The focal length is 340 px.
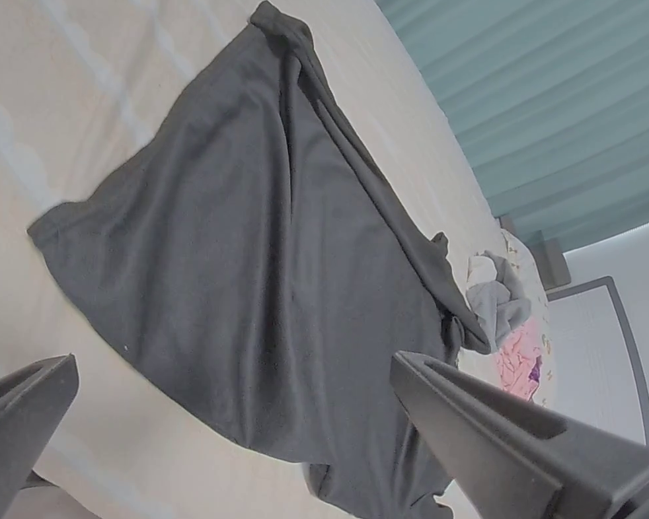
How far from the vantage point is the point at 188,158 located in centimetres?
19.2

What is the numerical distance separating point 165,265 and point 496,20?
1.691 meters

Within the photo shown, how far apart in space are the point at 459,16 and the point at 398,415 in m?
1.585

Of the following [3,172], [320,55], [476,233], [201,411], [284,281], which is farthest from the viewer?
[476,233]

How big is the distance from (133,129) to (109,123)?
0.016 metres

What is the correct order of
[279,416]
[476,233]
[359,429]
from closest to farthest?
[279,416] < [359,429] < [476,233]

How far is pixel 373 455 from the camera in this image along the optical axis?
11.30 inches

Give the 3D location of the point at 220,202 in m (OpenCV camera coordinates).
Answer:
(-0.065, -0.036, 0.207)

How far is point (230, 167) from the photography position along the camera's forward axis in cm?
22.2

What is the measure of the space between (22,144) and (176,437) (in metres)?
0.166

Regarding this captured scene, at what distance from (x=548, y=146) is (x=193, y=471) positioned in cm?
190.5

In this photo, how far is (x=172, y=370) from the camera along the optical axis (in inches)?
6.23

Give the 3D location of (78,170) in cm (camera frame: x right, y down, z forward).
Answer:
(-12.2, -4.2, 13.7)

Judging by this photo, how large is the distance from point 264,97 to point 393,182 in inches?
10.50

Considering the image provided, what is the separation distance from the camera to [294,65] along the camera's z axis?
317mm

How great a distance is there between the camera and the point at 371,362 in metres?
0.314

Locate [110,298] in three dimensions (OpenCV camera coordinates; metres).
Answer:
(-0.097, 0.021, 0.138)

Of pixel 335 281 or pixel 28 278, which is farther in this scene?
pixel 335 281

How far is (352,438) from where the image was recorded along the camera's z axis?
26.8cm

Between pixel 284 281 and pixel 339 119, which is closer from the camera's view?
pixel 284 281

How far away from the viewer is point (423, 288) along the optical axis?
47.2 cm

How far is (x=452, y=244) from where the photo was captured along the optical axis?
675 mm

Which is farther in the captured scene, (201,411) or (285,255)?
(285,255)
